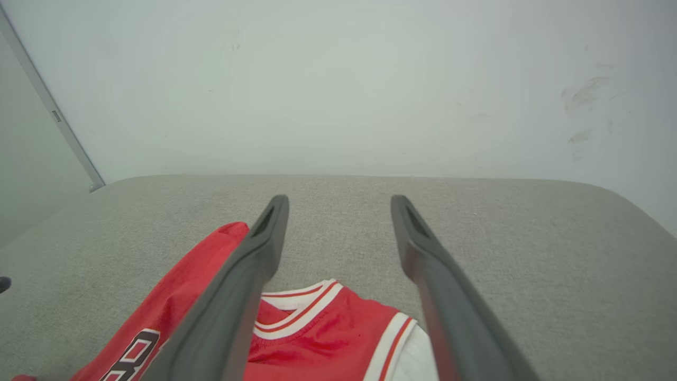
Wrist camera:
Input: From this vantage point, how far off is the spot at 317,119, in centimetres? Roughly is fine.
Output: 63
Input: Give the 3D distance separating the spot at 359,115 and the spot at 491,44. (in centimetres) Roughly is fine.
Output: 29
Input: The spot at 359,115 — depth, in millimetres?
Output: 608
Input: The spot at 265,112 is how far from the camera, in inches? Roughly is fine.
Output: 26
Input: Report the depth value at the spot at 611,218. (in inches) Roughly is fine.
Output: 13
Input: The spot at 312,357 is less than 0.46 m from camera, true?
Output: Yes
